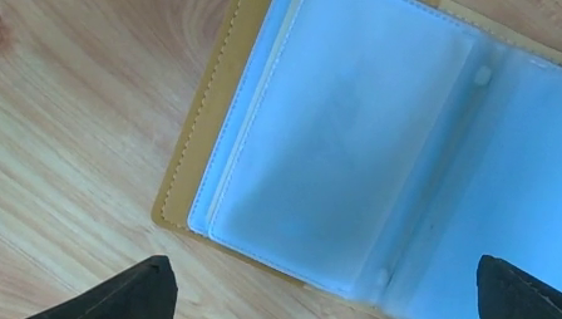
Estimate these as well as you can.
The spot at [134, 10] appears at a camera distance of 182 mm.
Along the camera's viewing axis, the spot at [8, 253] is 205 mm out.
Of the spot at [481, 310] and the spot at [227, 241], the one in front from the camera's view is the spot at [481, 310].
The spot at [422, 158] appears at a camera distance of 165 mm.
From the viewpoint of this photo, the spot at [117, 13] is 183 mm away.
